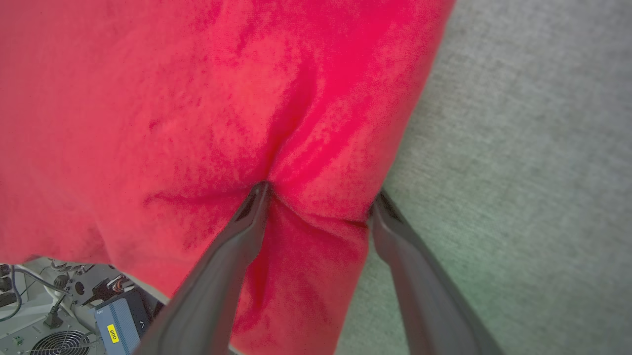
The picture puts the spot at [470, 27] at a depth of 73 millimeters.
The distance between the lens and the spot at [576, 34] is 65 millimeters.
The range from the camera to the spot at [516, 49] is 70 millimeters.
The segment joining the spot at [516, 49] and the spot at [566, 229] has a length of 59 millimeters.
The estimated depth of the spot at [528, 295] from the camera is 79 millimeters.
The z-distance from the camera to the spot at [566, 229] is 73 millimeters.
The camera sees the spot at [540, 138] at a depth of 72 millimeters.
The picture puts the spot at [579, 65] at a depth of 66 millimeters.
